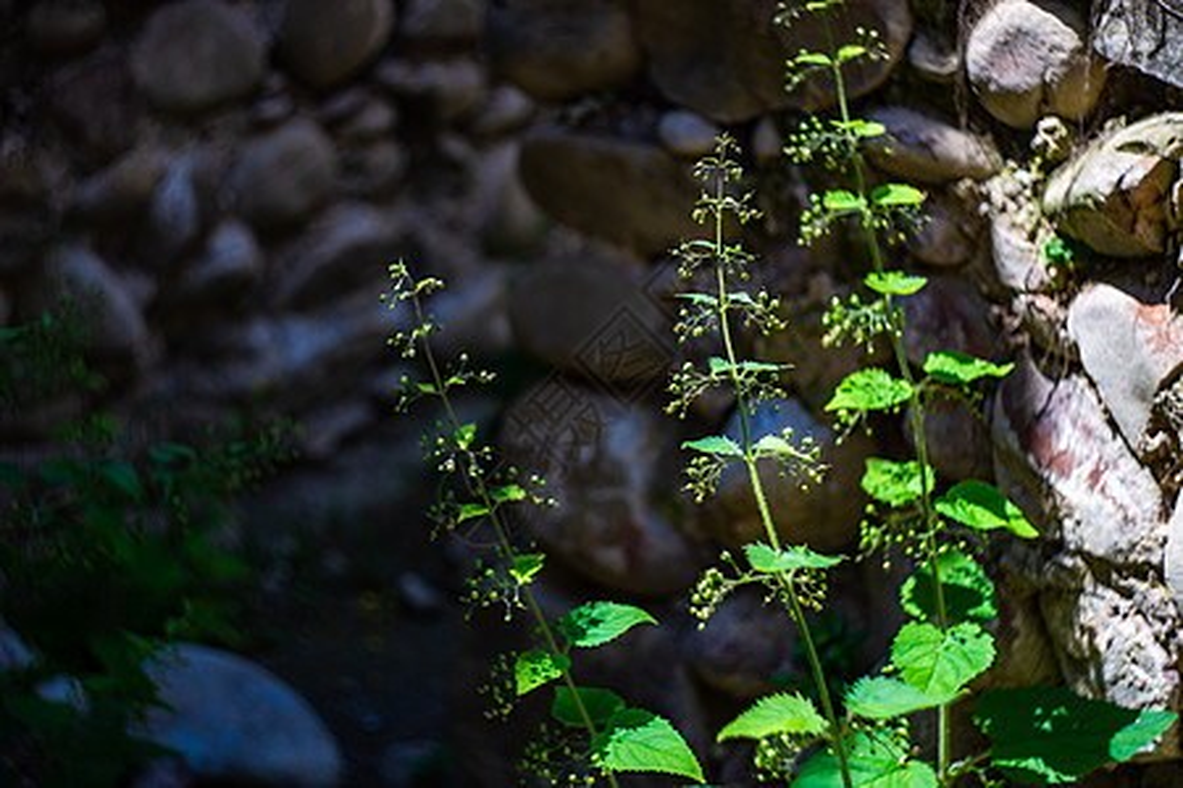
Is the large rock @ column 603, row 487's width under 40 centimetres? Answer yes or no.
Yes
Estimate how far from the lens the red-tinged rock @ column 1073, row 468 is. (in centimetres)
133.0 centimetres
Depth to the serrated leaf @ column 889, row 697, please. (in centimetres)
117.3 centimetres
